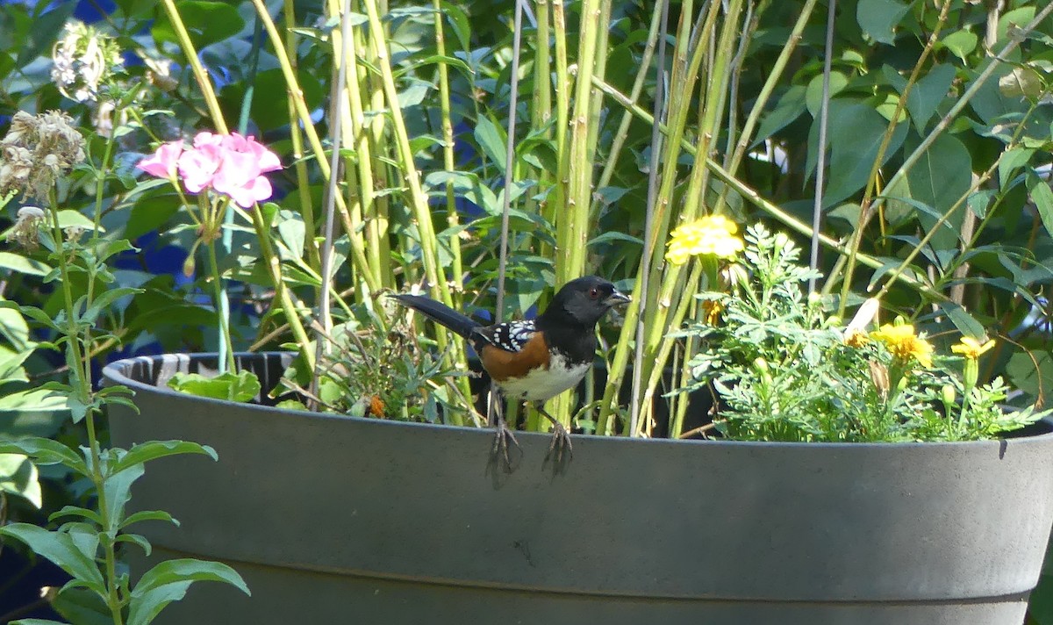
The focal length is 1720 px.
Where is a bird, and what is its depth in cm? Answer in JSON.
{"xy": [535, 350], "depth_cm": 120.5}
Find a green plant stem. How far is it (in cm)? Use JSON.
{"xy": [88, 403], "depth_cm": 97.5}
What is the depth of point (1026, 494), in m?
1.047
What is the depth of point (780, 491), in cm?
99.6
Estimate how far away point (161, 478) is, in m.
1.070
